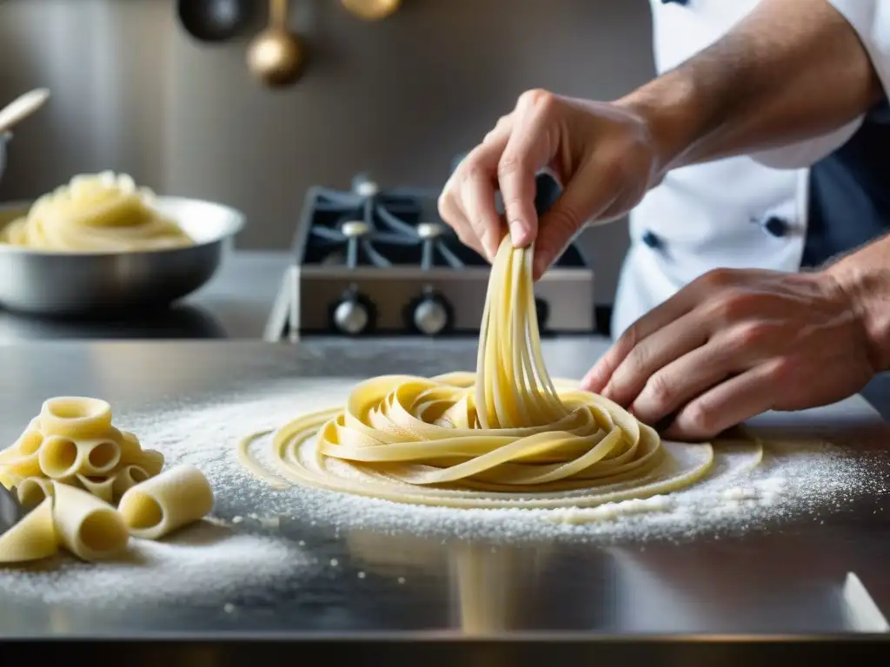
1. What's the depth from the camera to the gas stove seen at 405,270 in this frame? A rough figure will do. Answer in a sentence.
Seen from the camera, the gas stove seen at 405,270 lies at a depth of 228 cm.
